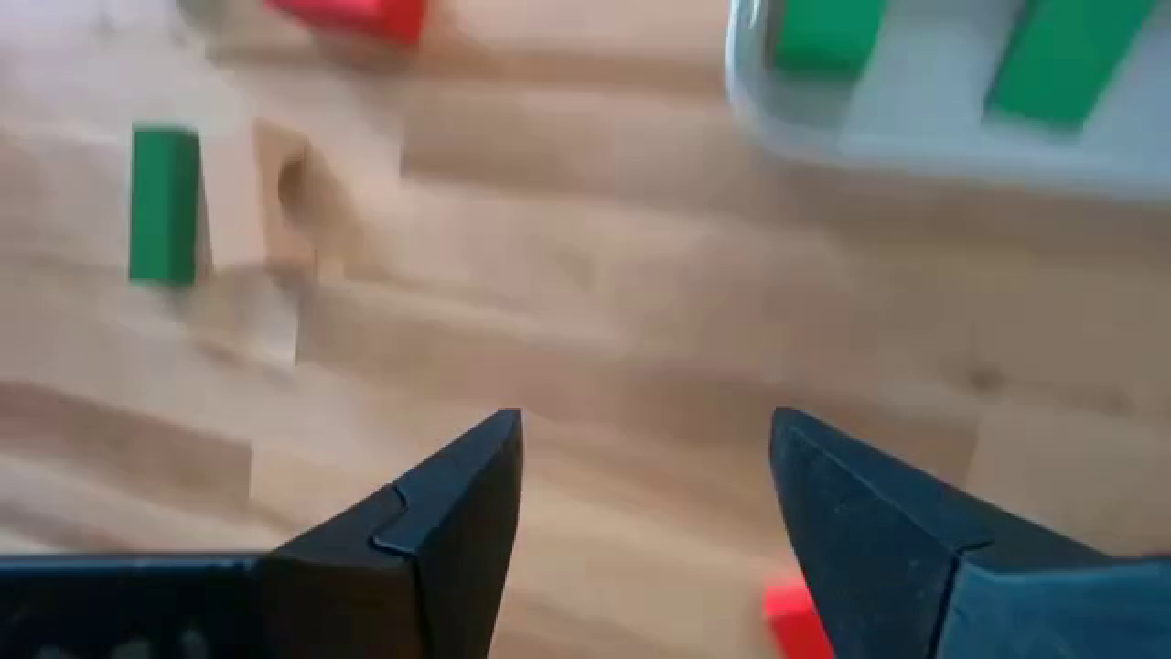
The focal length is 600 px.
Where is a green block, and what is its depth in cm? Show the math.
Position in the image: (165, 182)
Opposite edges: (163, 282), (167, 126)
Apparent size = √((167 - 163)² + (282 - 126)²) = 156 px
Physical size ≈ 7.4 cm
Distance from the camera = focal length · physical size / apparent size = 600 · 7.4 / 156 = 28.5 cm
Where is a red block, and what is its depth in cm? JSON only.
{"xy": [791, 610], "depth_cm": 22.2}
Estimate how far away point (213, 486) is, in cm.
30.0
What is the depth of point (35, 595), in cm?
3.6
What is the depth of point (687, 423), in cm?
23.8
